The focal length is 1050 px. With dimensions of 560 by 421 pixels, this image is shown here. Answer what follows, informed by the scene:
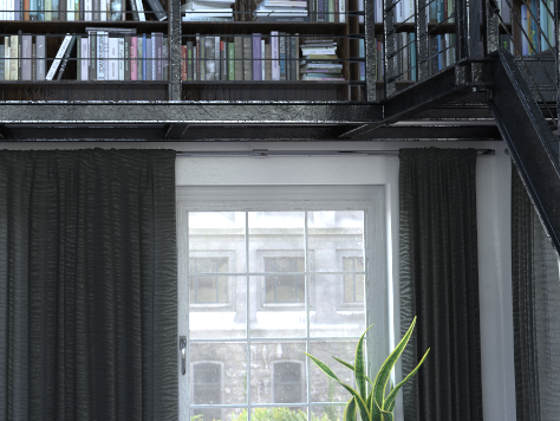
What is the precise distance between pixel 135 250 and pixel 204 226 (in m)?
0.48

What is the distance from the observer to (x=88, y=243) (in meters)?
5.23

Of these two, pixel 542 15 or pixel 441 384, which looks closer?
pixel 542 15

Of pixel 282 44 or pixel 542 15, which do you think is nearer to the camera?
pixel 542 15

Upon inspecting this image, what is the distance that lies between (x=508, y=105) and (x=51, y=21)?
8.34ft

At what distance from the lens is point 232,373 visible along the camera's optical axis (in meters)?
5.56

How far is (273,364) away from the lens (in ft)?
18.4

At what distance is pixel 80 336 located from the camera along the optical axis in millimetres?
5175

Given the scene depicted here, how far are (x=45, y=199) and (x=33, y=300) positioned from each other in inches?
20.0

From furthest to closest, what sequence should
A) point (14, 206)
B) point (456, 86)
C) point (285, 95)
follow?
point (285, 95) → point (14, 206) → point (456, 86)

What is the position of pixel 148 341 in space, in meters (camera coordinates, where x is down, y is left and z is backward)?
(0.66, 0.66, -5.29)

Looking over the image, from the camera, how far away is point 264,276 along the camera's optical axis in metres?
5.60

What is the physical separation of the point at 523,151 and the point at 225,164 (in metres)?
2.40

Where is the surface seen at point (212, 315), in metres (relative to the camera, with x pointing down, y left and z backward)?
(0.55, 0.36, -5.55)

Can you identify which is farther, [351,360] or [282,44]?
[351,360]

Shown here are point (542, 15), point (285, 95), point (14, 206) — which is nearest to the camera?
point (542, 15)

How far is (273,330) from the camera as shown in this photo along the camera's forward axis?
18.4 feet

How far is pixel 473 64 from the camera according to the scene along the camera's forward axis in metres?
3.49

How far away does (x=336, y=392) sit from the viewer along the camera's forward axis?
18.5 feet

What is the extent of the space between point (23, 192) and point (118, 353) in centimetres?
94

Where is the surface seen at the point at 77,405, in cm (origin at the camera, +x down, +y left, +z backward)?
(96, 100, -516)

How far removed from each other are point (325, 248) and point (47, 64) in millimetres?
1760

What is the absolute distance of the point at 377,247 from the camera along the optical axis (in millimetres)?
5680
